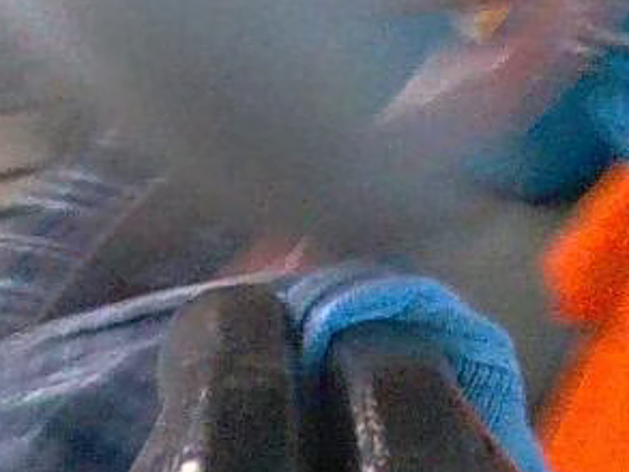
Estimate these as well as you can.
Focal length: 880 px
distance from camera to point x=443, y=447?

0.064 metres, roughly.

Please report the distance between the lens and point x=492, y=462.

Its depth is about 0.064 metres.

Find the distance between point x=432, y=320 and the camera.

About 0.085 metres.

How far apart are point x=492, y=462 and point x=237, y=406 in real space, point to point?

About 0.020 metres apart.

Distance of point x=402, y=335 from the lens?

0.081 metres from the camera.

